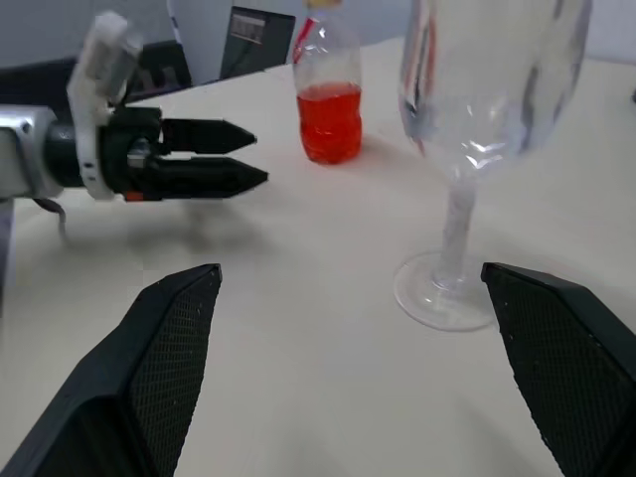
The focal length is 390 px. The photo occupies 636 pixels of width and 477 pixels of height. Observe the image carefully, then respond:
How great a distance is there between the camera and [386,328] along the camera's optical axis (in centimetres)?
23.5

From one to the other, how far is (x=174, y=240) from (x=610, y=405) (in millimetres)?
315

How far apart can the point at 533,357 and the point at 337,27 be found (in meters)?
0.341

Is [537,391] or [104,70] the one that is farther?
[104,70]

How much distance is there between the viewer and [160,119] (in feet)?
0.956

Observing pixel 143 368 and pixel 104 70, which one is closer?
pixel 143 368

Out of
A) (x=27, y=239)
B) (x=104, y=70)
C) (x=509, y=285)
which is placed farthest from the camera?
(x=27, y=239)

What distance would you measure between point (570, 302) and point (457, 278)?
182 mm

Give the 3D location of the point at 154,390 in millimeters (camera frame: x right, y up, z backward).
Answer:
(-26, -25, -63)

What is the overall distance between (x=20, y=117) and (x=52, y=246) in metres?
0.120

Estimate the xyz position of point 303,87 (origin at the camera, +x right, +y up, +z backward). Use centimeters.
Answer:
(-0.8, 14.0, -36.4)

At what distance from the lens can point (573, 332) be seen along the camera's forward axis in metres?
0.068

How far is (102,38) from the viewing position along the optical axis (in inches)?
9.15

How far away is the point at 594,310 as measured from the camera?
0.070 m

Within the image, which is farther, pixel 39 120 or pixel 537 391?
pixel 39 120

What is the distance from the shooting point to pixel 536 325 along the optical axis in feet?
0.263

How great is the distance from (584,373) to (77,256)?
1.166 feet

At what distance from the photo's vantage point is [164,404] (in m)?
0.066

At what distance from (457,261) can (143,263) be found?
0.233 meters

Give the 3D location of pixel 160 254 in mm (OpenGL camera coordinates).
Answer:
(-123, -13, -317)

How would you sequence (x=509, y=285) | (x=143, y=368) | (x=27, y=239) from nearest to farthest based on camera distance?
(x=143, y=368) → (x=509, y=285) → (x=27, y=239)

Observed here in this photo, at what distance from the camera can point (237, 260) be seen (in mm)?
302

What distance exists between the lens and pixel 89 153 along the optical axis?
0.852ft
